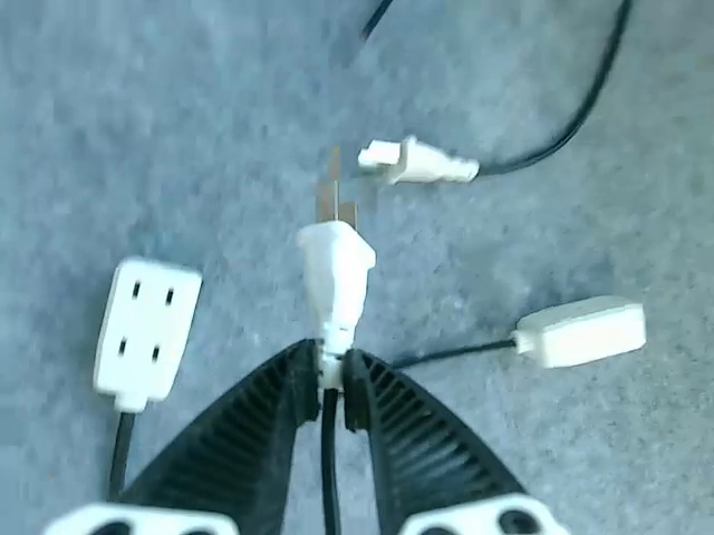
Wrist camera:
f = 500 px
1. To crop this photo so the white two-prong plug is cut out but the white outlet block at (146, 328) stays in, which side should be trimmed: right or left?
right
2. To drag the white two-prong plug away from the white outlet block at (146, 328), should I pull it rightward in the picture?
yes
